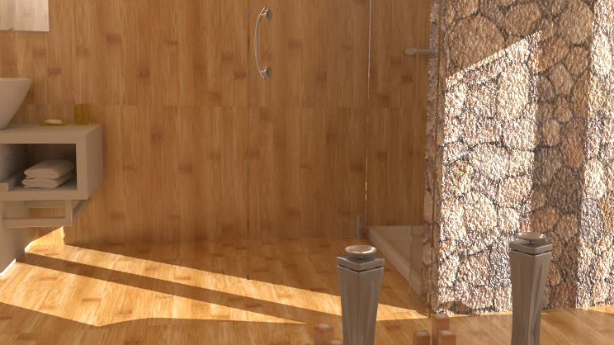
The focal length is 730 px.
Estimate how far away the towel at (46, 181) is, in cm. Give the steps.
Edge pixels: (22, 183), (70, 177)
Actual size ≈ 20.6 cm
Size in pixels = √((70 - 22)² + (183 - 177)²) = 48 px
Depth = focal length × actual size / size in pixels = 730 × 20.6 / 48 = 313.3 cm
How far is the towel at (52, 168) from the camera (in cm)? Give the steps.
Edge pixels: (26, 169), (72, 169)
Actual size ≈ 19.6 cm
Size in pixels = 72 - 26 = 46 px
Depth = focal length × actual size / size in pixels = 730 × 19.6 / 46 = 311.0 cm
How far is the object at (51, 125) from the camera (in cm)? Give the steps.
Edge pixels: (39, 124), (68, 124)
Actual size ≈ 12.9 cm
Size in pixels = 68 - 39 = 29 px
Depth = focal length × actual size / size in pixels = 730 × 12.9 / 29 = 324.7 cm
